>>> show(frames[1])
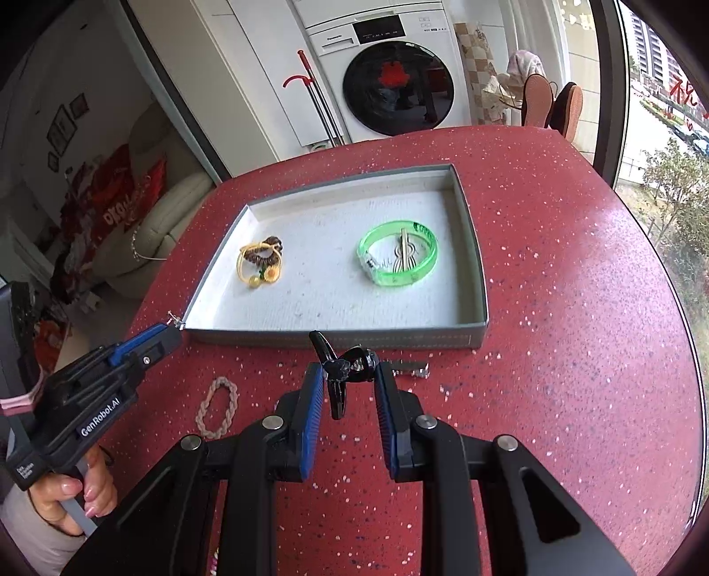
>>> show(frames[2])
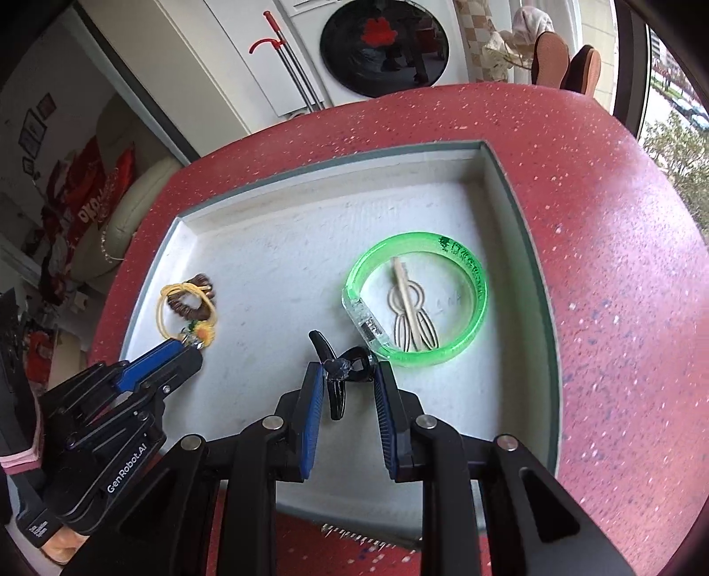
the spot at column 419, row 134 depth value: 21.8 cm
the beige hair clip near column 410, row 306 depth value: 14.3 cm
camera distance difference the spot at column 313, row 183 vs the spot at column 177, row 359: 4.7 cm
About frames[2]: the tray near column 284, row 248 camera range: 19.7 cm
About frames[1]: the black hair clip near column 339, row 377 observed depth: 11.5 cm
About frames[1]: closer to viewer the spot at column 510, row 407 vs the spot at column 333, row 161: The spot at column 510, row 407
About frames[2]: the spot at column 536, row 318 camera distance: 9.7 cm
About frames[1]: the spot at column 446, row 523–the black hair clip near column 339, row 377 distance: 8.1 cm
